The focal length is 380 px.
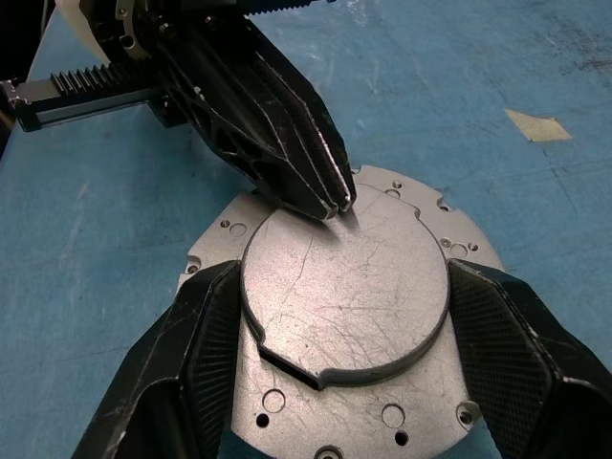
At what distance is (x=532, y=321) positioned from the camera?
0.069 meters

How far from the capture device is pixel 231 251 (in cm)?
10.7

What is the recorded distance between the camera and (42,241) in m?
0.163

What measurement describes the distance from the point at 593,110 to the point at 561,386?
211mm

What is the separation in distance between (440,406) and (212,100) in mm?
95

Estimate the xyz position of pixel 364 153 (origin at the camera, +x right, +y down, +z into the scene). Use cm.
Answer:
(3.1, -3.8, 18.6)

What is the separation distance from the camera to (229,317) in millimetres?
87

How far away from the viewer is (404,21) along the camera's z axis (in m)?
0.262

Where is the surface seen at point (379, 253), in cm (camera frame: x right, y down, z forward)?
(2.0, 0.6, 10.0)

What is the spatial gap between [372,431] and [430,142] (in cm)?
15.0

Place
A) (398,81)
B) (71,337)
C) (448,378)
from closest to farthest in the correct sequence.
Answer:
(448,378) < (71,337) < (398,81)

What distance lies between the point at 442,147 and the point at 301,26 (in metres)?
0.141

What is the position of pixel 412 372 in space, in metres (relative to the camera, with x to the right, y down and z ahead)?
(0.025, 0.033, 0.086)

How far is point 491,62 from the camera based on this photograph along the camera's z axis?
9.15 inches

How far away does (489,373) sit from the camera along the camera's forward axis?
0.078 metres

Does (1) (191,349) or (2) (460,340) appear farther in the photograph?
(2) (460,340)

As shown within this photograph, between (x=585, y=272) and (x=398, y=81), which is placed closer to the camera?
(x=585, y=272)

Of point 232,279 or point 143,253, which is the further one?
point 143,253

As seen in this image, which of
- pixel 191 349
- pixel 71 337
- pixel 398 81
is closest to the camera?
pixel 191 349

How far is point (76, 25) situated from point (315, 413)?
147mm

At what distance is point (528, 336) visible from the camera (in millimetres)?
67

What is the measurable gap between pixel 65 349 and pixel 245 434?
94 millimetres

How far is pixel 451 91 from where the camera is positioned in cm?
21.6
